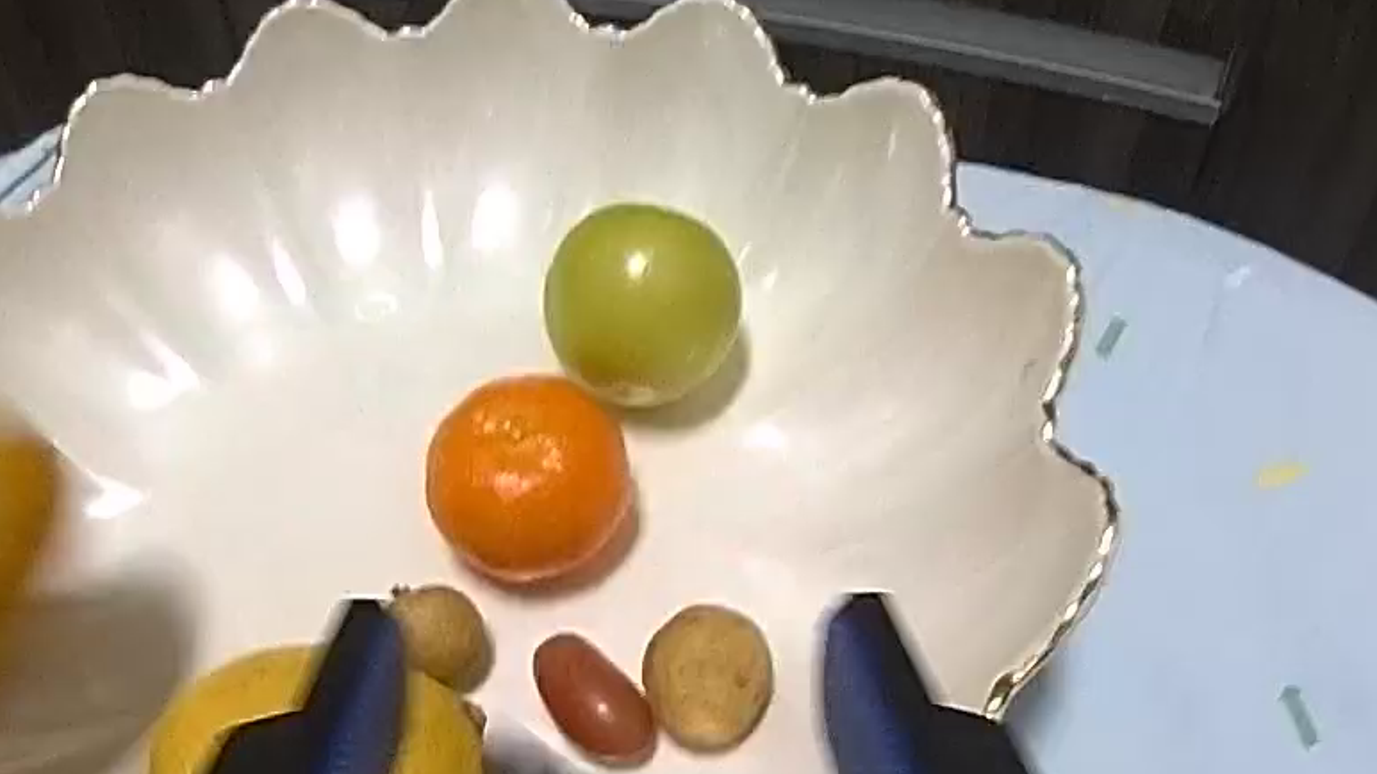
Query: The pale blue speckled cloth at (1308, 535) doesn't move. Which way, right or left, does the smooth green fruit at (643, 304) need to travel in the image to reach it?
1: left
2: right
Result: 2
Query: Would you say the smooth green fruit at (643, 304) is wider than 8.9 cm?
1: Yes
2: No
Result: 2
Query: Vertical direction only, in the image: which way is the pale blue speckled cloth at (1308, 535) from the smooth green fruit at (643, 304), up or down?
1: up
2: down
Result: 2
